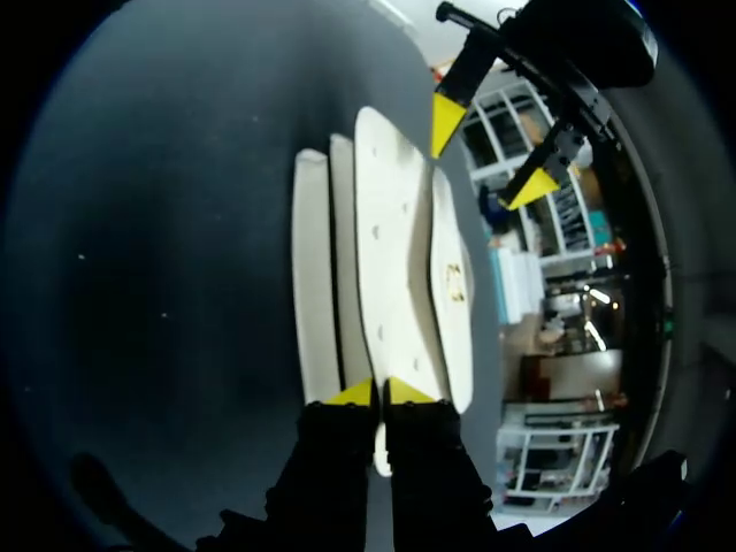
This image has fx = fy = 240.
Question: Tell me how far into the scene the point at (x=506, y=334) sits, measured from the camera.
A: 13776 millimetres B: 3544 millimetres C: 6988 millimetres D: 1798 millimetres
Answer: B: 3544 millimetres

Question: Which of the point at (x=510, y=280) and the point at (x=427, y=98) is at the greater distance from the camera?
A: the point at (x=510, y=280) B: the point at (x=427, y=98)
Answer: A: the point at (x=510, y=280)

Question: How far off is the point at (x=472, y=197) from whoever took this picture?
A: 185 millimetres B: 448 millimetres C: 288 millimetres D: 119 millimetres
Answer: B: 448 millimetres

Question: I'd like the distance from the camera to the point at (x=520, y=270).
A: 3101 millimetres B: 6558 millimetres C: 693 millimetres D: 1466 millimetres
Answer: D: 1466 millimetres

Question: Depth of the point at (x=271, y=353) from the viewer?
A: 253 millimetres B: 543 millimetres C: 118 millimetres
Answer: C: 118 millimetres

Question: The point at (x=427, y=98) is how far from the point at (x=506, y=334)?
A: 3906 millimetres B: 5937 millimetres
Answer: A: 3906 millimetres

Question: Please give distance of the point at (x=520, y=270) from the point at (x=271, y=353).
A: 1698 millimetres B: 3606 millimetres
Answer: A: 1698 millimetres

